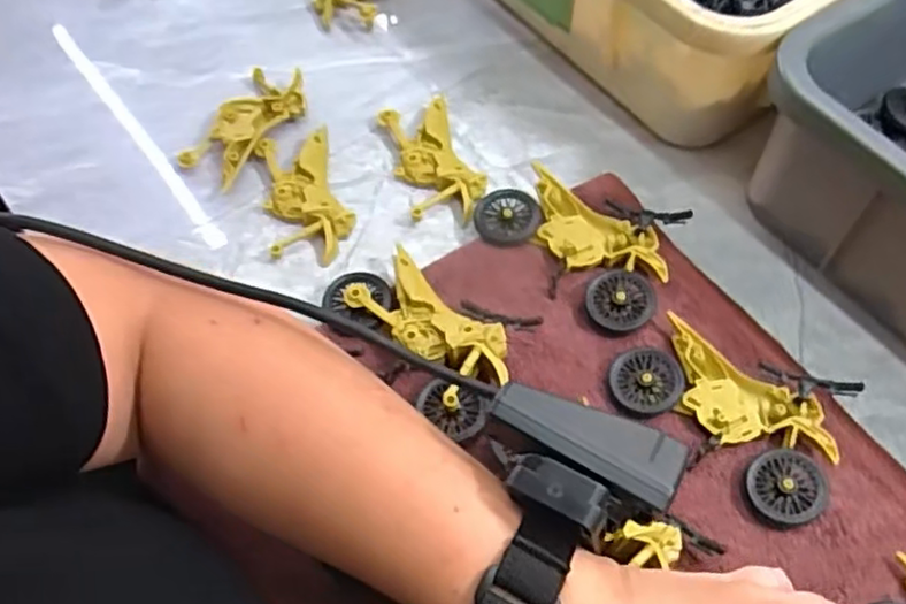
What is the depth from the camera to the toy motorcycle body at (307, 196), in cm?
46.4
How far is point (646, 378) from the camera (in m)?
0.395
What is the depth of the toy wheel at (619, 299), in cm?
41.8
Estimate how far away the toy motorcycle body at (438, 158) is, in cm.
47.5
